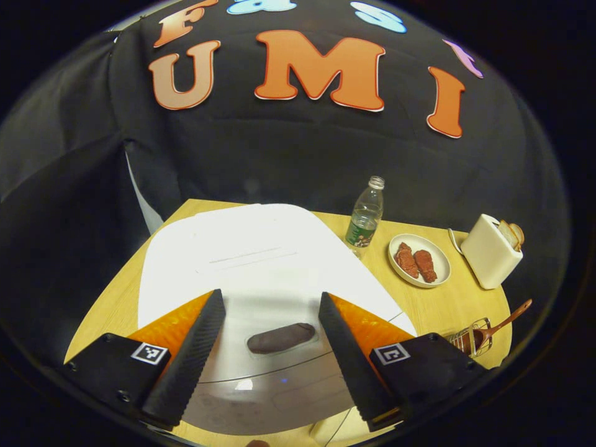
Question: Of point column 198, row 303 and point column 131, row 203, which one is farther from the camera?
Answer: point column 131, row 203

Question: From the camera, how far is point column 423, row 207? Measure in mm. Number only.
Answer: 593

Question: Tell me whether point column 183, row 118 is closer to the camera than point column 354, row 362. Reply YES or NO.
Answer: NO.

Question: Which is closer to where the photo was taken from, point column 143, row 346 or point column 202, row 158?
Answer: point column 143, row 346

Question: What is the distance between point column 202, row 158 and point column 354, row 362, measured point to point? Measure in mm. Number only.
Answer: 723

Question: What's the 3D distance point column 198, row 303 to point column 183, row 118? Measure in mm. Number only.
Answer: 674

